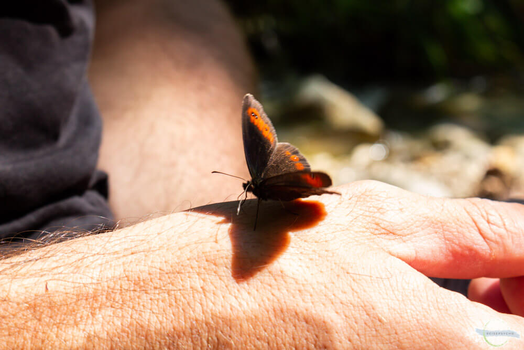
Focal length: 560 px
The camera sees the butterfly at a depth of 14.4 centimeters.
